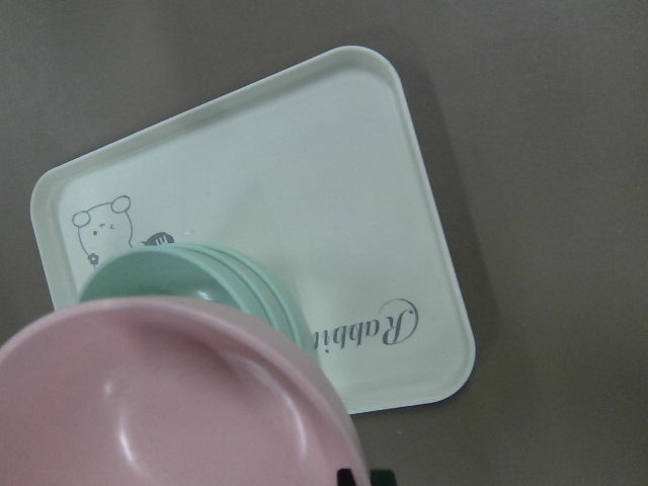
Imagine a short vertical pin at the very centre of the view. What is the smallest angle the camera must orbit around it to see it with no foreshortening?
~71 degrees

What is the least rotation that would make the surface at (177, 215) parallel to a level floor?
~0 degrees

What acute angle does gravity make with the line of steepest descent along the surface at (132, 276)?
~42 degrees

